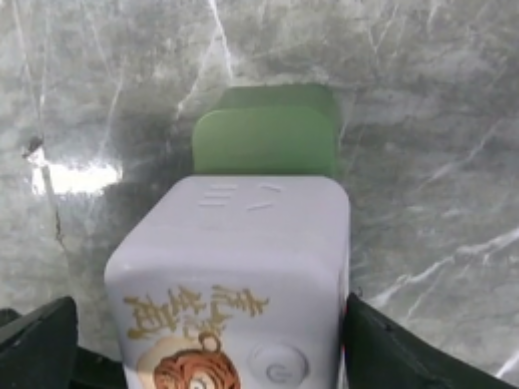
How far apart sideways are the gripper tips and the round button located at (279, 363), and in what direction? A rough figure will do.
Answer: From here, 0.02 meters right.
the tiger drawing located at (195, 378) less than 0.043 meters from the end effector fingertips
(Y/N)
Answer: Y
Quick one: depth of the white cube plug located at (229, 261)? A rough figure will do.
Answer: About 0.12 meters.
